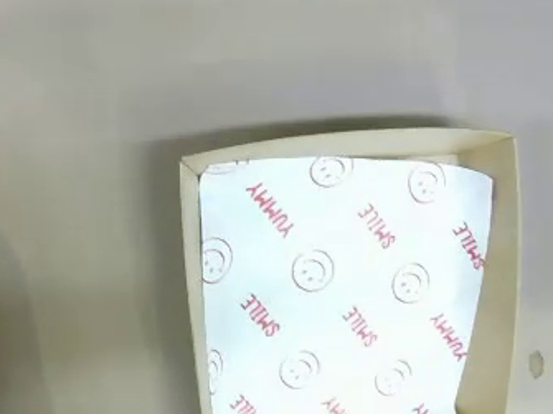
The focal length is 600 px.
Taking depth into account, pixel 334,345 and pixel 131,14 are 0.16 m apart.
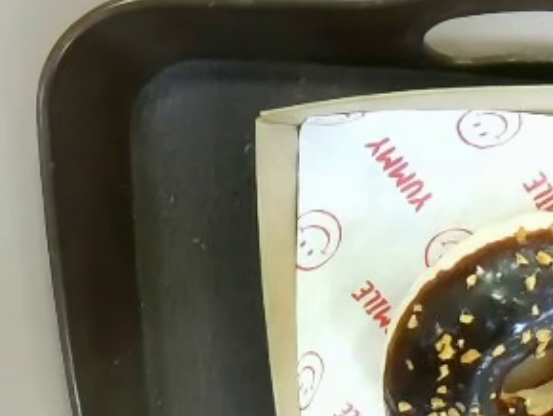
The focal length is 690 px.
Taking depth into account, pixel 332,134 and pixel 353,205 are 0.02 m apart.
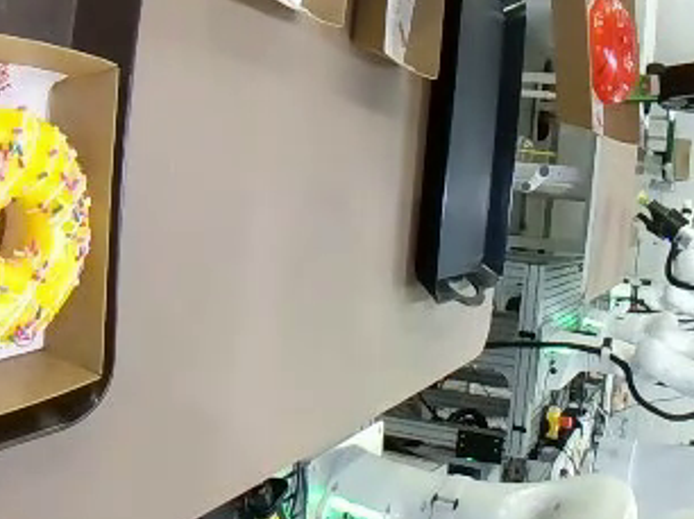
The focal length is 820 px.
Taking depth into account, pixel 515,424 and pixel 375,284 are 1.89 m apart.
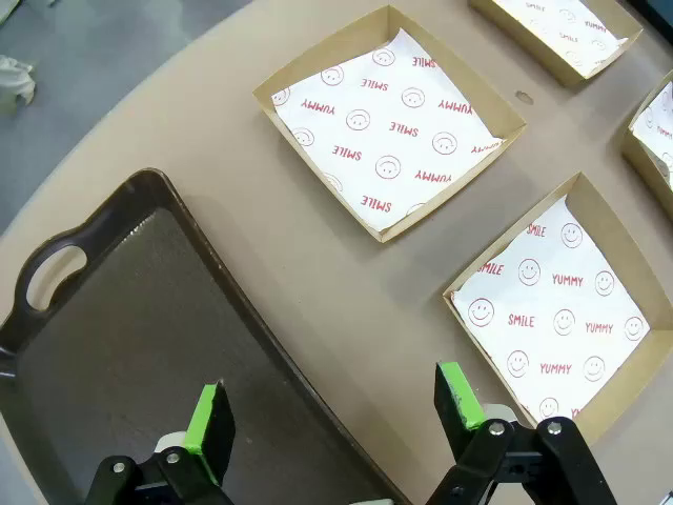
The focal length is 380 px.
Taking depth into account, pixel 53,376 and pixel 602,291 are 0.45 m apart.
